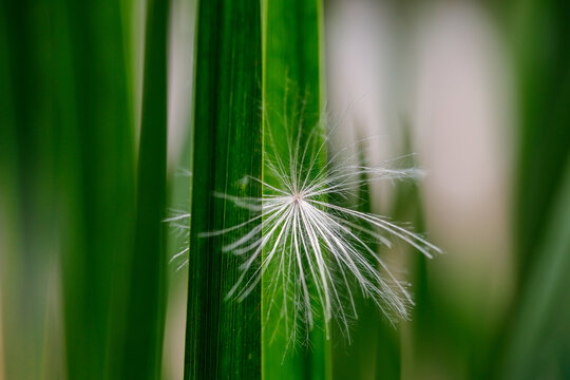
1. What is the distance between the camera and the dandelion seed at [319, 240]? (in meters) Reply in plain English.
The distance from the camera to the dandelion seed at [319, 240] is 0.061 meters.
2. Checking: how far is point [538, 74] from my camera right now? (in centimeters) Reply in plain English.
Looking through the camera, point [538, 74] is about 7.7 centimeters away.
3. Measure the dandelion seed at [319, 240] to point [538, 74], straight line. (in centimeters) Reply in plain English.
From the dandelion seed at [319, 240] to point [538, 74] it is 4.8 centimeters.
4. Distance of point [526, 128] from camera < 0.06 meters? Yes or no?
No.
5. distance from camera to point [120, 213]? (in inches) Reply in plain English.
Point [120, 213] is at a depth of 2.8 inches.
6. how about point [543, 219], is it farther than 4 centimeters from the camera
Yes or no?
Yes.
